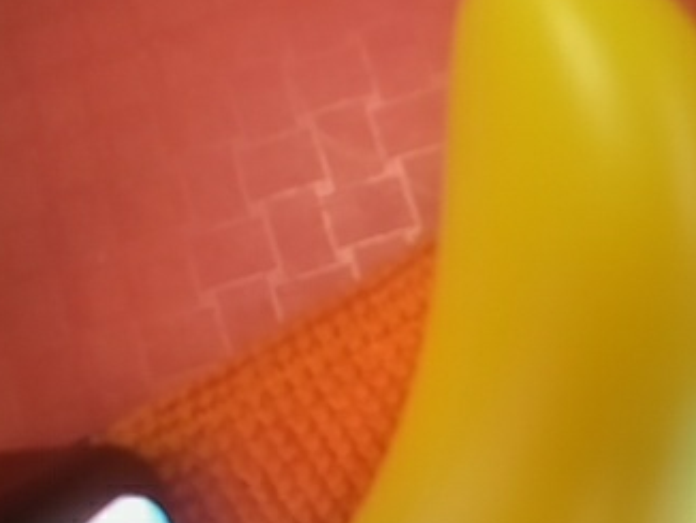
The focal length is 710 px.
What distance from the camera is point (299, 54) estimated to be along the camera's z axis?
0.327ft

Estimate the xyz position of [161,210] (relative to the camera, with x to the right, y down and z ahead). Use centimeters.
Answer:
(-2.6, -0.7, 10.1)

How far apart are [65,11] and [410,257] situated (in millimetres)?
64

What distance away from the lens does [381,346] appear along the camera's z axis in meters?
0.090

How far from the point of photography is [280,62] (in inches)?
3.94

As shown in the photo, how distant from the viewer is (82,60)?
10.6 cm

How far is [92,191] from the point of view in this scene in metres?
0.104

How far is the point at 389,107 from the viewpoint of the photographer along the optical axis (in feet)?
0.316

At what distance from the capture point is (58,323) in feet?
0.336

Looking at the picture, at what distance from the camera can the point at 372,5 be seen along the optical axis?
0.098 meters

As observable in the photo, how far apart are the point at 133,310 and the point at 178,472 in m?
0.023

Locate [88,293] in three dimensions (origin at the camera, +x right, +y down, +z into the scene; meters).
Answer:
(-0.036, 0.004, 0.102)

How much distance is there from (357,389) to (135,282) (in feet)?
0.114

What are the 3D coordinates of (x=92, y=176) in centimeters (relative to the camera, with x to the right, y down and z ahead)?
(-3.6, -1.2, 10.4)

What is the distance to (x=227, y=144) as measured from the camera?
0.100 m

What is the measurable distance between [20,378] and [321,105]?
5.6 cm
